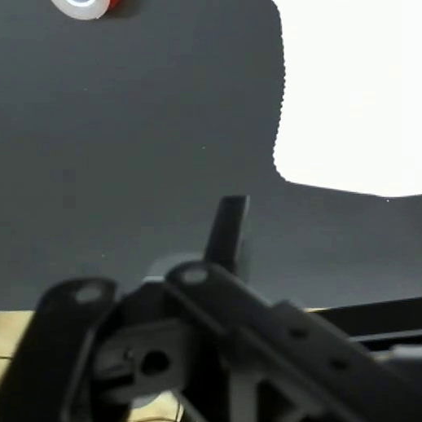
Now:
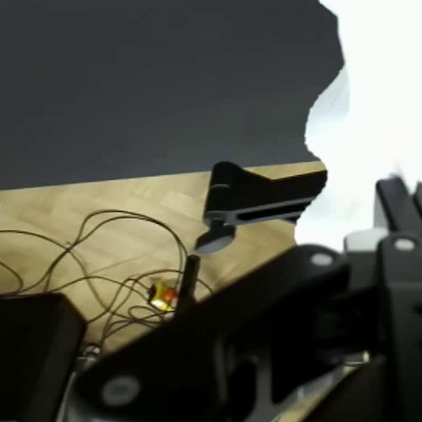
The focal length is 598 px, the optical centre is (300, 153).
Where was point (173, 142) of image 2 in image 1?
[147, 272]
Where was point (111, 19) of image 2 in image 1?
[89, 136]
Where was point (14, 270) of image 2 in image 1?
hidden
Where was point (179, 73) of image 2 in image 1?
[156, 197]
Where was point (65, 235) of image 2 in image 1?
hidden
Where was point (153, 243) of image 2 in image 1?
hidden
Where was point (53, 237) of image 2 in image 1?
hidden
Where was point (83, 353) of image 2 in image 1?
out of view
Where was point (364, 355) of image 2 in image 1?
on the gripper
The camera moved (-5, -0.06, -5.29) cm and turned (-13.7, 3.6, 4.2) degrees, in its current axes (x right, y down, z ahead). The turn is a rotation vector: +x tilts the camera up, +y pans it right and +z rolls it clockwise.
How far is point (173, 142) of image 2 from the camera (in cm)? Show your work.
In image 1: (147, 272)
Lens distortion: small
With the camera's turn undone = (147, 272) rotated by (13.7, -3.6, -4.2) degrees = (114, 141)
Shift in x = 114 - 173 = -59 px
Pixels from centre = 114 - 300 = -186 px
Depth = (focal length * move right - pixels from centre * move ahead) / shift = (598 * (-5) - (-186) * (-5.29)) / (-59) = (-2990 - 983.94) / (-59) = -3973.94 / (-59) = 67.4 cm
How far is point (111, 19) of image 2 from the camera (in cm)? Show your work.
In image 1: (89, 136)
Lens distortion: small
With the camera's turn undone = (89, 136) rotated by (13.7, -3.6, -4.2) degrees = (31, 5)
Shift in x = 31 - 111 = -80 px
Pixels from centre = 31 - 300 = -269 px
Depth = (focal length * move right - pixels from centre * move ahead) / shift = (598 * (-5) - (-269) * (-5.29)) / (-80) = (-2990 - 1423.01) / (-80) = -4413.01 / (-80) = 55.2 cm
